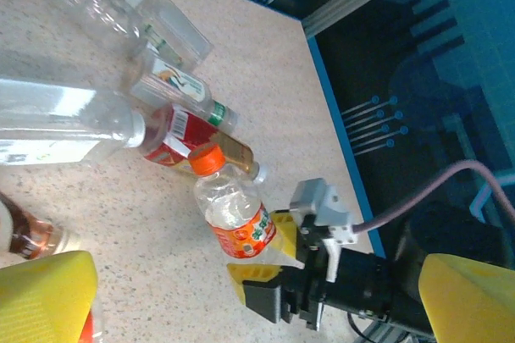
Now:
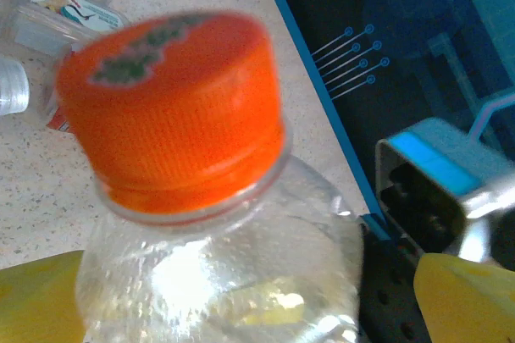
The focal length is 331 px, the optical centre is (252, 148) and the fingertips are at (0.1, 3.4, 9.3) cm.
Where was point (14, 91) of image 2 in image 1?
[137, 132]
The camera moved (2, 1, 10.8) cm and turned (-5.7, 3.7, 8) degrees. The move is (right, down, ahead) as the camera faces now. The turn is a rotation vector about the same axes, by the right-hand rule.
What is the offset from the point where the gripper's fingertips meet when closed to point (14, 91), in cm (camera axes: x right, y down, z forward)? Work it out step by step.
Same point in image 1: (137, 132)
Lens distortion: small
Corrected for the turn = (137, 132) rotated by (5.7, -3.7, -8) degrees = (108, 116)
Shift in x = 108 - 14 = 94 px
Pixels from centre = 108 - 252 = -144 px
Depth = (focal length * move right - pixels from centre * move ahead) / shift = (331 * 2 - (-144) * 10.8) / 94 = (662 - (-1555.2)) / 94 = 2217.2 / 94 = 23.6 cm
Right of the camera ≈ -17.2 cm
Down from the camera ≈ -4.2 cm
Offset = (right, down, depth) - fingertips = (-17.2, -4.2, 23.6) - (0.1, 3.4, 9.3) = (-17.3, -7.6, 14.3) cm
Would closing now pinch that exact spot? no
